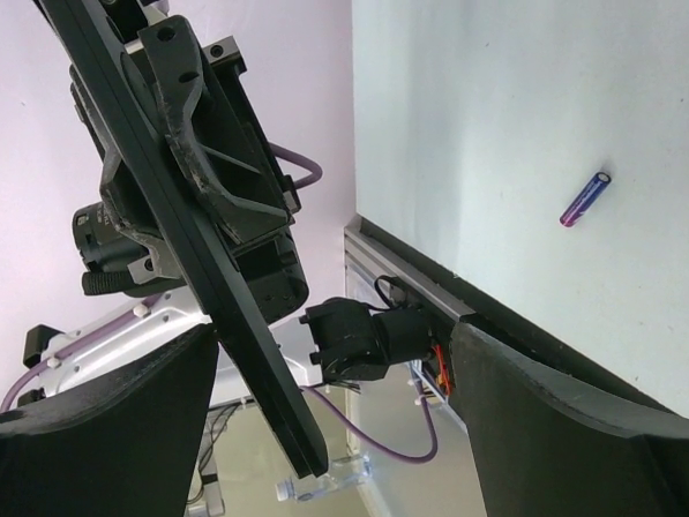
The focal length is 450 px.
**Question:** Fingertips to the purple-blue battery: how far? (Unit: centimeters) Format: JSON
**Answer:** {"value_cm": 21.6}

